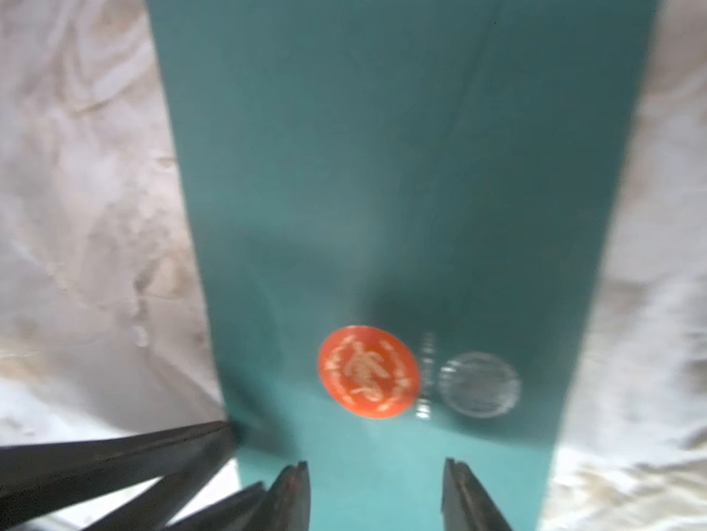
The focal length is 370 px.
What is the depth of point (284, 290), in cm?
10.8
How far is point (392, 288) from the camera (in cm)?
9.9
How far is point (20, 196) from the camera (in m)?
0.122
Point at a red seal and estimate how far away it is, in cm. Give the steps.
Location: (367, 364)
Opposite edges: (328, 338), (411, 405)
Apparent size = √((411 - 328)² + (405 - 338)²) = 107 px
True size ≈ 3.1 cm
Distance from the camera = focal length × true size / apparent size = 370 × 3.1 / 107 = 10.7 cm
